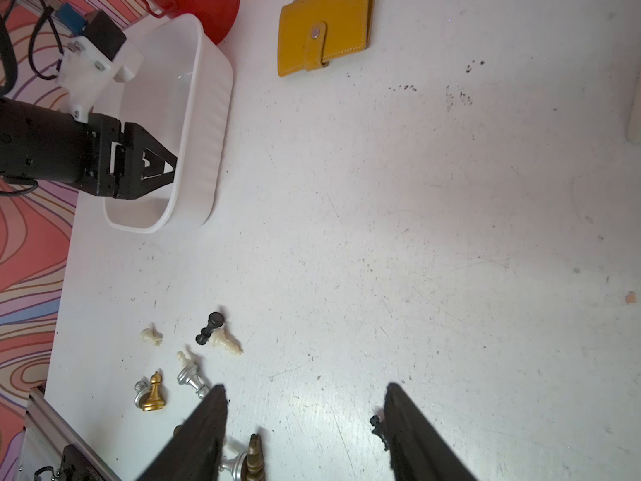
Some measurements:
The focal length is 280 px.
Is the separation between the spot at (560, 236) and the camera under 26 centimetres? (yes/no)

yes

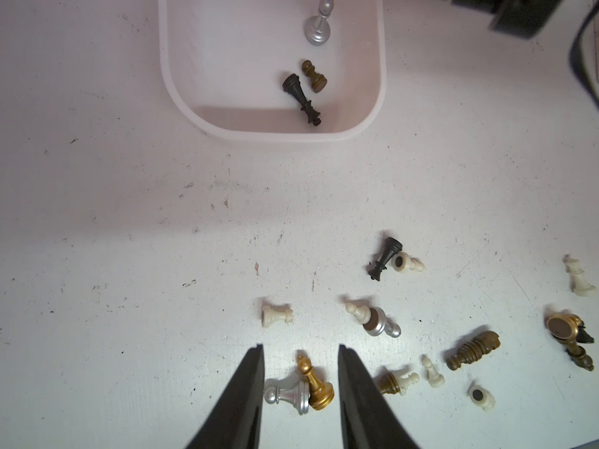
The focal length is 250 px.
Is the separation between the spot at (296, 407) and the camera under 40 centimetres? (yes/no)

yes

